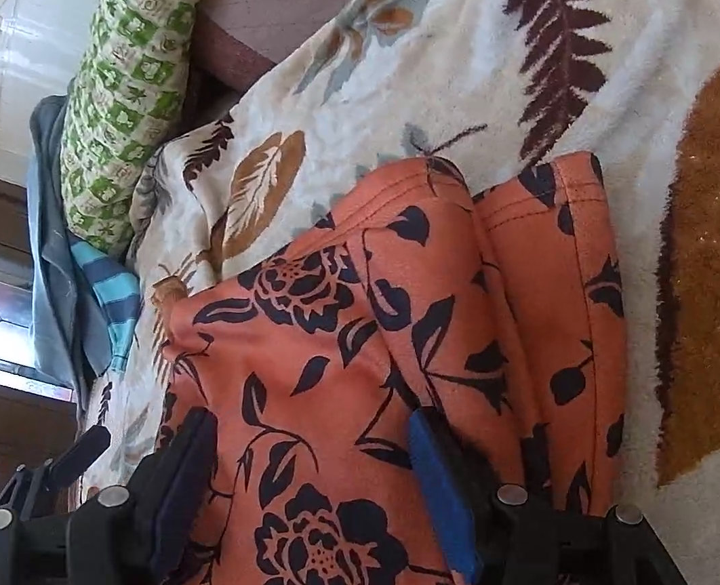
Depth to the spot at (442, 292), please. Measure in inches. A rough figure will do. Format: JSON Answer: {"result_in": 5}
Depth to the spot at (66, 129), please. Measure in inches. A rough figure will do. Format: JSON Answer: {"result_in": 19}
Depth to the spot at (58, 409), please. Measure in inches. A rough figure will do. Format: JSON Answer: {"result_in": 35}
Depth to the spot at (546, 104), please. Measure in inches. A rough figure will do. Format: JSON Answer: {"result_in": 7}
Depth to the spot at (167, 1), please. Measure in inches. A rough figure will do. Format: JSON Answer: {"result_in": 13}
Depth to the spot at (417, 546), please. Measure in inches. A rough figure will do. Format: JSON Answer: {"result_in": 4}
